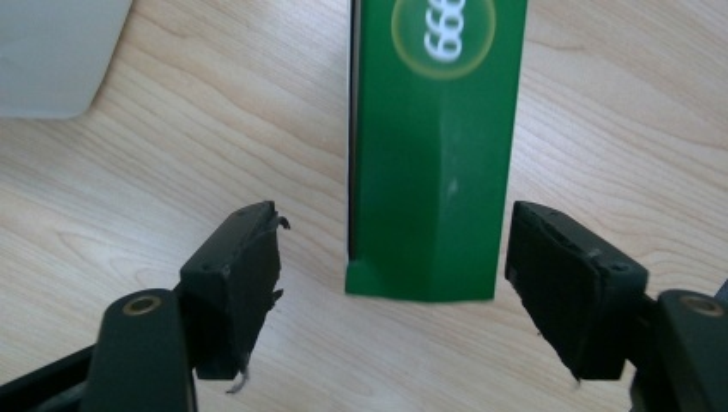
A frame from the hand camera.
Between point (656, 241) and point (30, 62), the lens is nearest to point (30, 62).
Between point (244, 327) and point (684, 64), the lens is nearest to point (244, 327).
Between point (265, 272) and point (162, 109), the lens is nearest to point (265, 272).
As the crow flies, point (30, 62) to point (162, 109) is 5.7 cm.
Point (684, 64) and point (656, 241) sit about 9.7 cm from each other.
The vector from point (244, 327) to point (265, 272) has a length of 1.5 cm.
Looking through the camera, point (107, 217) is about 20.3 cm away.
